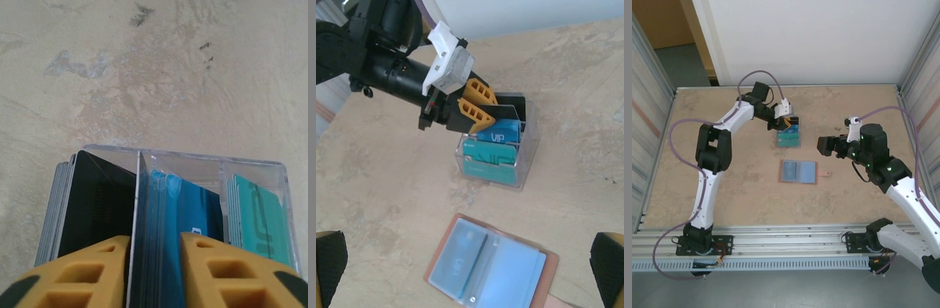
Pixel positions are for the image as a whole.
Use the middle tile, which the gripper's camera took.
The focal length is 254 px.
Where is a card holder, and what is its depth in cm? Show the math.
Location: (489, 266)
Edge pixels: (438, 252), (536, 289)
Apparent size = sqrt((536 - 438)**2 + (289 - 252)**2) = 105 px
Physical size ~ 14.0 cm
Distance from the camera = focal length * physical size / apparent size = 254 * 14.0 / 105 = 33.9 cm
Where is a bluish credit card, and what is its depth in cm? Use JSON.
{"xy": [465, 255], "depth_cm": 34.1}
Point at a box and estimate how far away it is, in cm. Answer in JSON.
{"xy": [499, 154], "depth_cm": 35.7}
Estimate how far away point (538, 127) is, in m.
0.412
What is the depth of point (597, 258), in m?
0.090
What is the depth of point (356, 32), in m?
0.287
